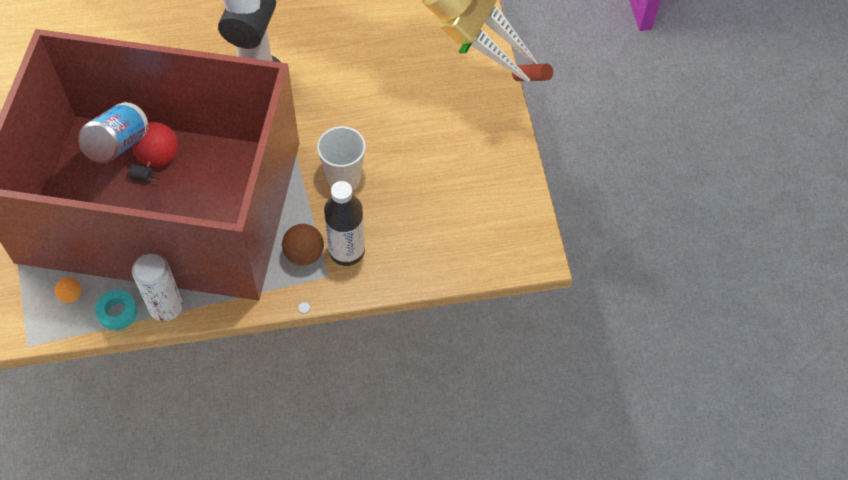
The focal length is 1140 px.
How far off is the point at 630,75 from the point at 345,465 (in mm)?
1199

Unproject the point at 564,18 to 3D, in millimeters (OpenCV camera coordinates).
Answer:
(357, -563, 2888)

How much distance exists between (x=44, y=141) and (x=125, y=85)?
158mm

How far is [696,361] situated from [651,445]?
0.22 metres

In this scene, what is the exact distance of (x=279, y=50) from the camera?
202.6 centimetres

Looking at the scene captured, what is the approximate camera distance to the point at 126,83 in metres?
1.83

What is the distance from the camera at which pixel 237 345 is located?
7.989 feet

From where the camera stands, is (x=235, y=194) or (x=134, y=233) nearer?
(x=134, y=233)

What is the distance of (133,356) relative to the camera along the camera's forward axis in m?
2.42

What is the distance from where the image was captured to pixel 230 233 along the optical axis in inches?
63.11

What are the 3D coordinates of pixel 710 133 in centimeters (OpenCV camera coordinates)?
(68.6, -25.5, 272.3)

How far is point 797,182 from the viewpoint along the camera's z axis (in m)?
2.66

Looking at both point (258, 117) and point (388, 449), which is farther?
point (388, 449)

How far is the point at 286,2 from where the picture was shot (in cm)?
208.0

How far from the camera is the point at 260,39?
1805 mm

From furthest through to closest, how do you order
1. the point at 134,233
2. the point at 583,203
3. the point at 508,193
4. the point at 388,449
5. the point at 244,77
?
the point at 583,203 > the point at 388,449 > the point at 508,193 > the point at 244,77 > the point at 134,233

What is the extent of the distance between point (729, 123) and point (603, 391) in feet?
2.55
